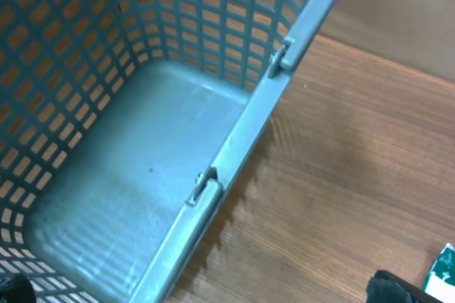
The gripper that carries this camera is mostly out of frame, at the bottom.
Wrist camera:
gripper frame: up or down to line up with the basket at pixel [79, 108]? Move down.
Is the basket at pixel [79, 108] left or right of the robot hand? I'd say left.
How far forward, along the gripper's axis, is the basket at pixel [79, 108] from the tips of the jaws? 0.374 m forward.
